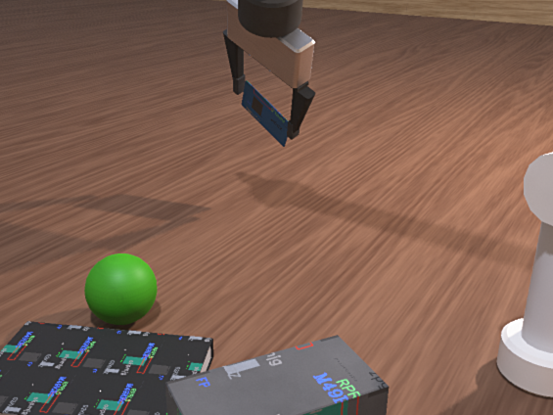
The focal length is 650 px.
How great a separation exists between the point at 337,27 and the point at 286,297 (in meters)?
2.10

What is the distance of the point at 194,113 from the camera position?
1.34 metres

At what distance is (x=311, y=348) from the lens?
0.47 meters

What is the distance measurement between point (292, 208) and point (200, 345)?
1.182 feet

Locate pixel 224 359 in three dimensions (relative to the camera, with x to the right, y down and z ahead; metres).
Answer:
(-0.045, 0.133, 0.571)

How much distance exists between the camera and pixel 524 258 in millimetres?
759

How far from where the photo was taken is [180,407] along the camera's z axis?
0.41 metres

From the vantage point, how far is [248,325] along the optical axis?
2.039ft

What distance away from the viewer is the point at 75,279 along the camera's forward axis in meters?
0.70

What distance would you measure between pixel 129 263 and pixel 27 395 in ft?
0.49

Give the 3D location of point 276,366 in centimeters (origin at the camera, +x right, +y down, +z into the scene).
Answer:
(0.0, 10.9, 44.9)

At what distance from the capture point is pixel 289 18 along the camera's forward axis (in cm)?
68.0

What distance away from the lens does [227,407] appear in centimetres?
41.0

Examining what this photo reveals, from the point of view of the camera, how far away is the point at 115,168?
1023 mm

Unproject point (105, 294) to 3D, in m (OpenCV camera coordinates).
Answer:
(-0.153, 0.077, 0.582)
